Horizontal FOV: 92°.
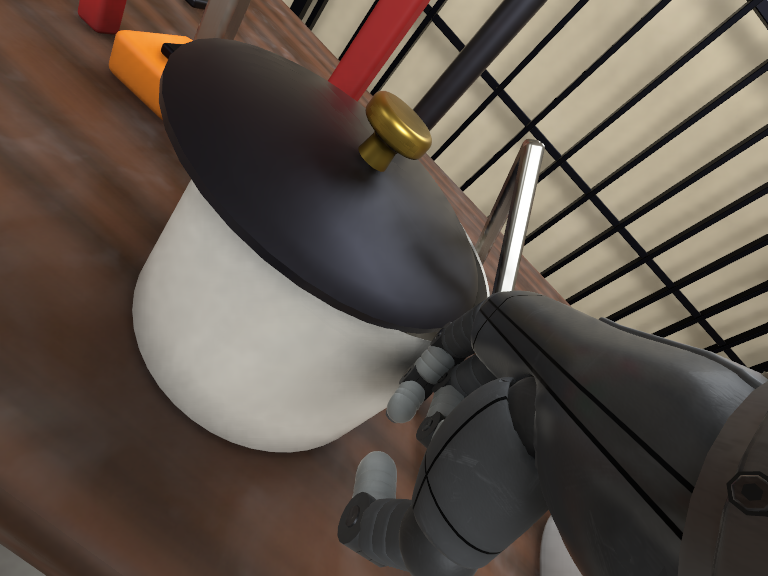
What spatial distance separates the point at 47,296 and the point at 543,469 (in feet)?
0.793

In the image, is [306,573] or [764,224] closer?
[306,573]

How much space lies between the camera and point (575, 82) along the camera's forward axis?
141.0 cm

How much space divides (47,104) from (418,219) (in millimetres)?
273

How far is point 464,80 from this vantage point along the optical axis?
44.4 cm

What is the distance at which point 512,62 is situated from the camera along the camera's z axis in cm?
153.8

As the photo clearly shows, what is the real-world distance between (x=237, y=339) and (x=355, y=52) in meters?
0.226

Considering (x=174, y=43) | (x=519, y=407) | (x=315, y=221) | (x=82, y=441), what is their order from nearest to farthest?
(x=519, y=407) < (x=315, y=221) < (x=82, y=441) < (x=174, y=43)

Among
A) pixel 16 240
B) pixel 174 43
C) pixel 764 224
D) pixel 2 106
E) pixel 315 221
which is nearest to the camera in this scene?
pixel 315 221

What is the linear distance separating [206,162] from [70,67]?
27.7 centimetres

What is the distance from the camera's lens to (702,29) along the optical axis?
52.04 inches

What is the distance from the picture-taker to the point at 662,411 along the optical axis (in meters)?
0.051

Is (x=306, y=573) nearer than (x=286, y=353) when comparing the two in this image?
No

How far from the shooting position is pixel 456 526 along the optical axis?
73 millimetres

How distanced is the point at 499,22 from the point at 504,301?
1.415 ft

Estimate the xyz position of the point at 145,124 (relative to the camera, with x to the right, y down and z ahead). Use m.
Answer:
(-0.197, -0.135, 0.305)

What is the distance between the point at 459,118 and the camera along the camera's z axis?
1.701 metres

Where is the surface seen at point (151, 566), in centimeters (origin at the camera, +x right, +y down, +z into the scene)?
(-10.2, 12.2, 16.2)

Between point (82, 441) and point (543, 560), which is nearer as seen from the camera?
point (82, 441)

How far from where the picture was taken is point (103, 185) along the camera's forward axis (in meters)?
0.249

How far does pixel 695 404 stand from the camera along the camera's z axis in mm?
49

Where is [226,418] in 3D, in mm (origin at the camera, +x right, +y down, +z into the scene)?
(-81, 67, 191)

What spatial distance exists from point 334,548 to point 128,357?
0.521 ft
